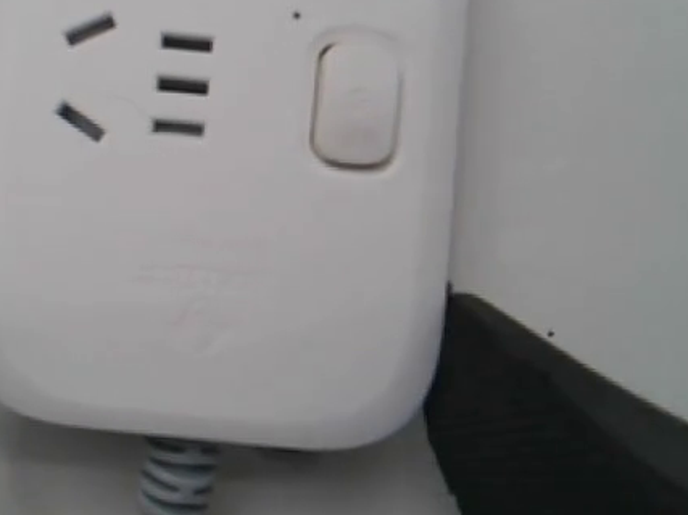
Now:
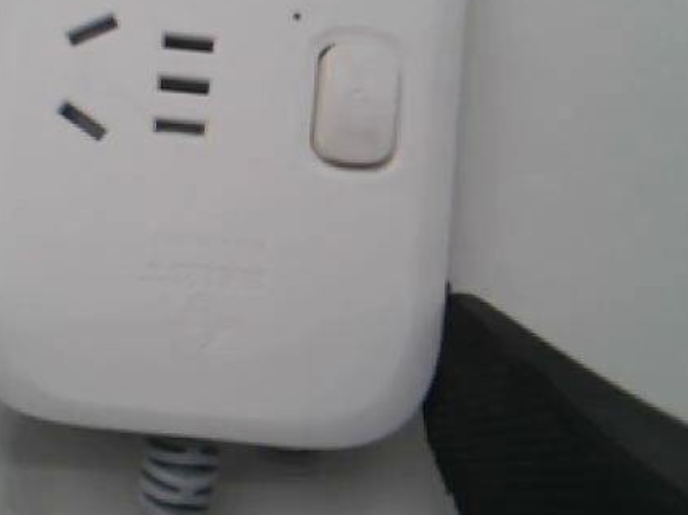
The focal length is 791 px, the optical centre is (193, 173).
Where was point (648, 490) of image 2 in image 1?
on the gripper
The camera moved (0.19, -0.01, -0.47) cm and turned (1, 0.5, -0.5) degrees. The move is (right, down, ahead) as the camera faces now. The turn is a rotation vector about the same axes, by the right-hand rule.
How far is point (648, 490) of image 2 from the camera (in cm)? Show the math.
In image 1: it moves with the camera, so can't triangulate
Estimated depth: about 7.5 cm
